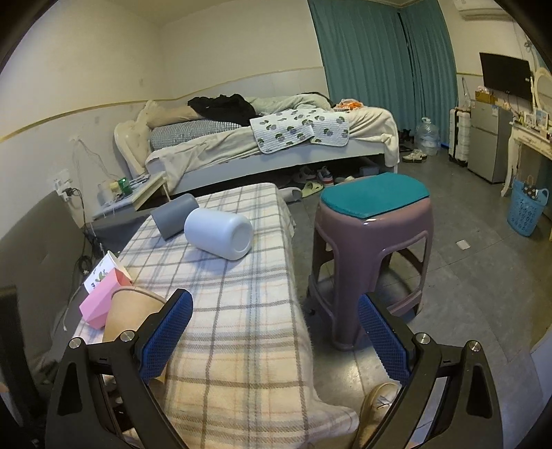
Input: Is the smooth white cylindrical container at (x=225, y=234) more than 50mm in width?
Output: Yes.
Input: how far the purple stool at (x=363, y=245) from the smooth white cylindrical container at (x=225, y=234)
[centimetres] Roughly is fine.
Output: roughly 31cm
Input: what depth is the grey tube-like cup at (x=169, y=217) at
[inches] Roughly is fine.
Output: Depth: 16in.
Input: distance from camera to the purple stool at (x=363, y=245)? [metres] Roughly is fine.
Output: Maybe 0.45m.
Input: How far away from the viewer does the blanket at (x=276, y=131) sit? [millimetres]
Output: It's roughly 1340mm from the lens.
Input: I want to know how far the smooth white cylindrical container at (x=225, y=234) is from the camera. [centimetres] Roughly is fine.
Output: The smooth white cylindrical container at (x=225, y=234) sits about 29cm away.
